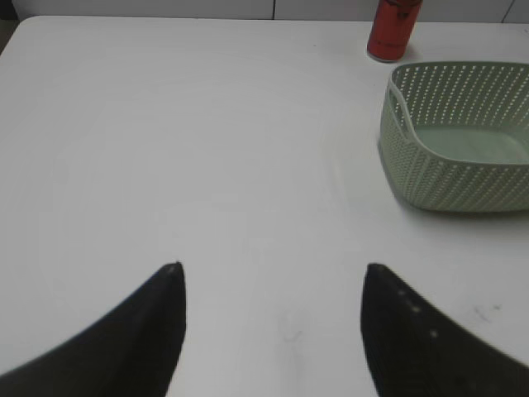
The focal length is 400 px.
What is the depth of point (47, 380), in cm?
6.4
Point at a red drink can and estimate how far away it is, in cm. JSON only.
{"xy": [394, 28], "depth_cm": 56.4}
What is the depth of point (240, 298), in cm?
35.9
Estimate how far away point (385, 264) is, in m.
0.39
